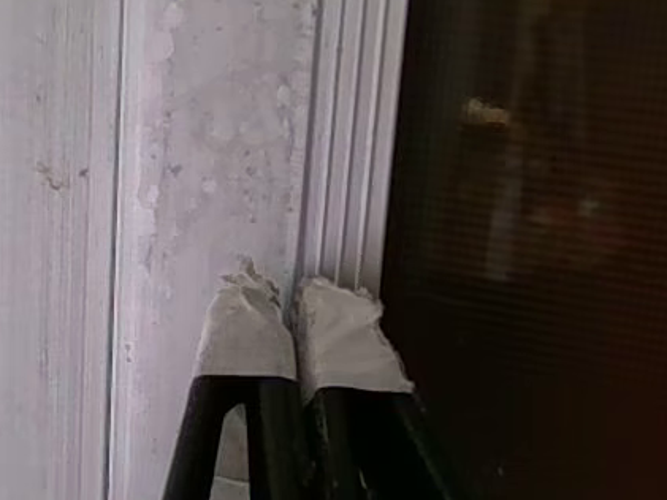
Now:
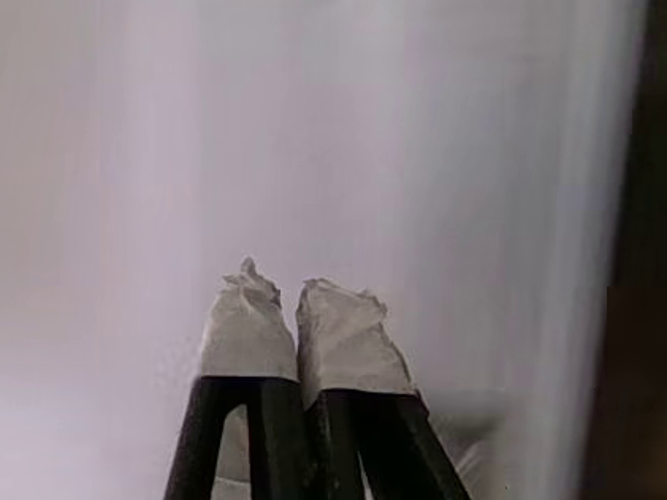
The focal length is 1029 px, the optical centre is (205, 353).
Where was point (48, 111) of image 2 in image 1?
out of view
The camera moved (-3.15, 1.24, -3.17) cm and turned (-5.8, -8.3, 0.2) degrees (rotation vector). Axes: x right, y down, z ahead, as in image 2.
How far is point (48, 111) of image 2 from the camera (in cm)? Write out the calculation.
Match in image 1: out of view, so can't triangulate
Estimated depth: about 43.3 cm
